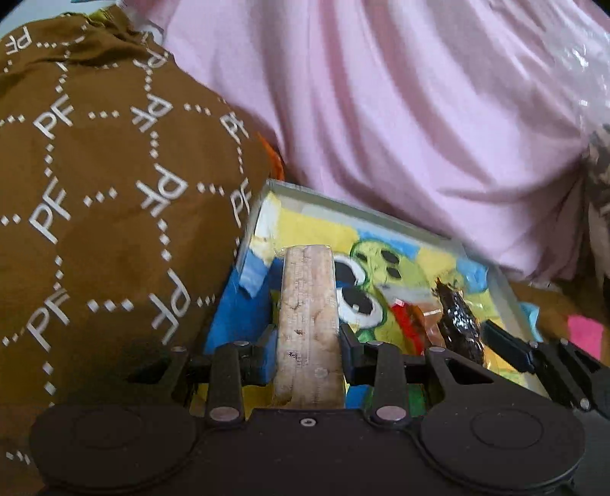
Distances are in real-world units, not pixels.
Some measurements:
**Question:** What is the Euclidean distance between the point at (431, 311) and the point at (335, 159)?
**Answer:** 21.7 cm or so.

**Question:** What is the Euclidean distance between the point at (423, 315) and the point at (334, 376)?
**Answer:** 15.7 cm or so.

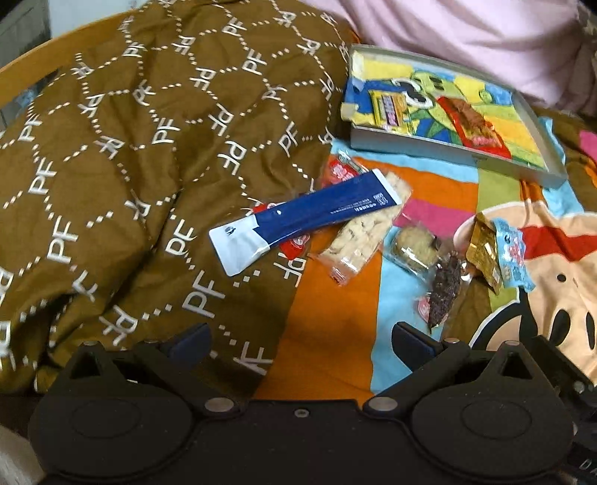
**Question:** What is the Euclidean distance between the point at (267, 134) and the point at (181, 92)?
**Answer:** 12.3 cm or so.

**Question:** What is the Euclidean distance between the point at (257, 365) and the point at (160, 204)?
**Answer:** 16.0 cm or so.

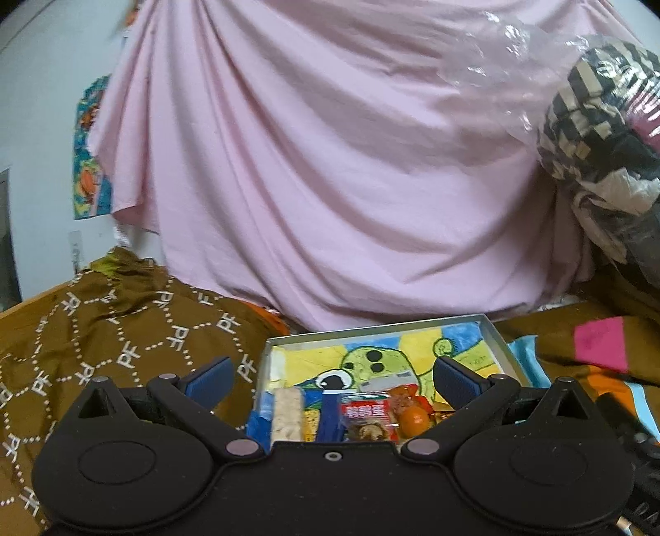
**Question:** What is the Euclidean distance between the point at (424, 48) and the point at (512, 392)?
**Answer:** 57.1 cm or so.

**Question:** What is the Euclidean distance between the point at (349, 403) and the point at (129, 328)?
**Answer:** 30.7 cm or so.

